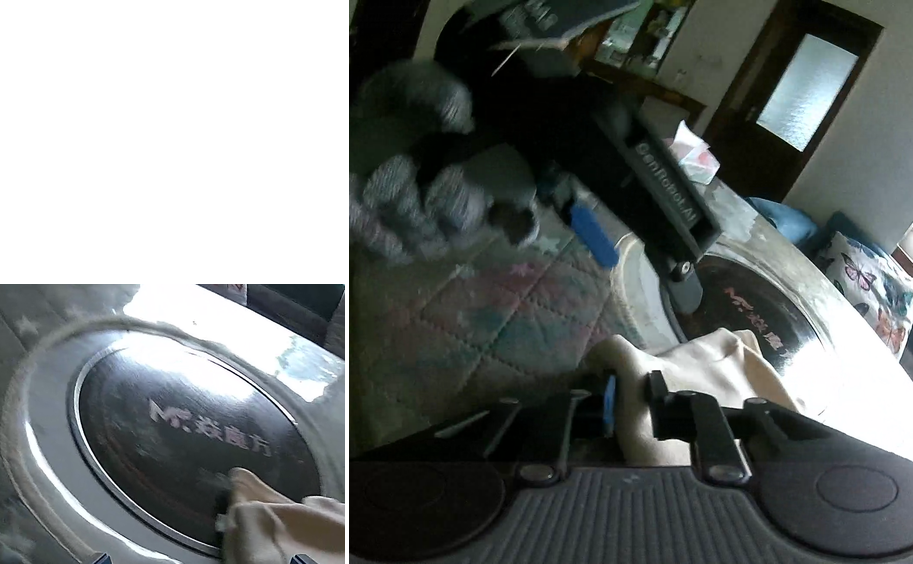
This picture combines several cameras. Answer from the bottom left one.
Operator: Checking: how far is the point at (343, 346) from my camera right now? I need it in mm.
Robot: about 1880 millimeters
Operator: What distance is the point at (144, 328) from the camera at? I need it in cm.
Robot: about 39.0 centimeters
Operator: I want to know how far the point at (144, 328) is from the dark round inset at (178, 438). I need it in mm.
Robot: about 158 millimeters
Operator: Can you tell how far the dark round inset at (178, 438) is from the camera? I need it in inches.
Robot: about 11.2 inches
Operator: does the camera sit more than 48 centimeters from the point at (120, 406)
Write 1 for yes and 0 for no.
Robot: 0
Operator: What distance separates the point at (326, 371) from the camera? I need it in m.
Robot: about 0.564 meters
